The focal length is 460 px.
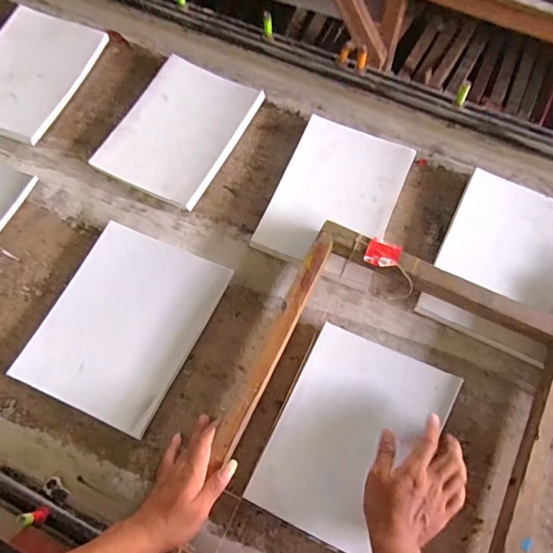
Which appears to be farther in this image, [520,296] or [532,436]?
[520,296]

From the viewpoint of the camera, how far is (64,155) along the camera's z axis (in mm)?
797

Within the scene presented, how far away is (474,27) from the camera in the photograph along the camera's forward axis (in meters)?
1.334

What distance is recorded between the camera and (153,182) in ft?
2.509

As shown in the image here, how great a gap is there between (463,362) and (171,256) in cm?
46.2

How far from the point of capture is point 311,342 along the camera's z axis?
669 mm

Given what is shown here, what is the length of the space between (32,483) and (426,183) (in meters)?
0.728

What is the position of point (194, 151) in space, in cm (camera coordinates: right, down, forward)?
(-13.8, -21.2, 79.3)

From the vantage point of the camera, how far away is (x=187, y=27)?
885 mm

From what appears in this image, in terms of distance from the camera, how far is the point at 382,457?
55.9 cm

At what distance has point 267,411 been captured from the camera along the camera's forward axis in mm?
633

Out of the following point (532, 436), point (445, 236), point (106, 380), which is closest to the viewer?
point (532, 436)

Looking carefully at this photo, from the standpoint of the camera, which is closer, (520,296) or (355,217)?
(520,296)

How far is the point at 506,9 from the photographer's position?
3.142 feet

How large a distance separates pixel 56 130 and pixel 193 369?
0.483 meters

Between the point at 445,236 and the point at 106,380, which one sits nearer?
the point at 106,380

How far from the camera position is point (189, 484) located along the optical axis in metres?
0.527

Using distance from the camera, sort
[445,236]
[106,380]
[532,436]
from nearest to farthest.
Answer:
[532,436]
[106,380]
[445,236]

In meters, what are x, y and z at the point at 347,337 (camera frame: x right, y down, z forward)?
(0.101, 0.087, 0.642)

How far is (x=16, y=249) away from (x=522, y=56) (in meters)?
1.343

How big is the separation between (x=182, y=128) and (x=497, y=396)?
66.0 centimetres

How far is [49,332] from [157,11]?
63.2 centimetres

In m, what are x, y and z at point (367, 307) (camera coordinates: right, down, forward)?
(0.139, 0.047, 0.689)
